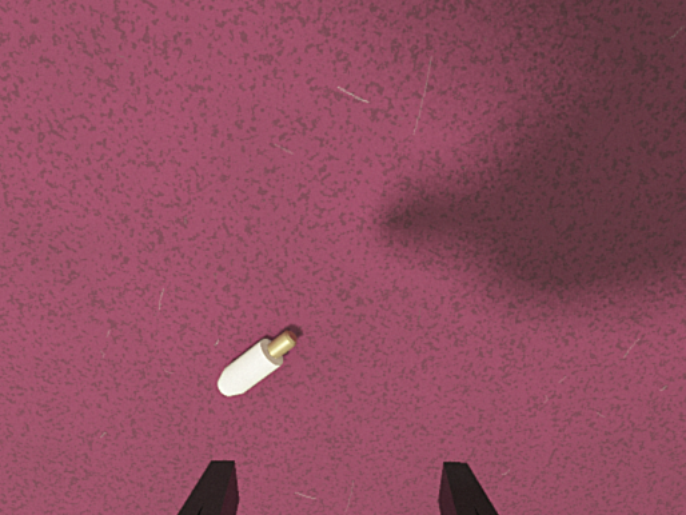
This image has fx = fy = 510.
Give me the depth of the plug seen at (255,363). In mm, please. Don't use digits. two hundred thirty-six millimetres
Give me the depth of the spot at pixel (27,426). In mm, please. Don't use digits. two hundred seventy-four millimetres
Give me the depth of the spot at pixel (457,196). In mm, please. Don't use digits. two hundred fourteen millimetres
Give me the depth of the spot at pixel (22,150). In mm, please. Don't use digits. two hundred eight millimetres
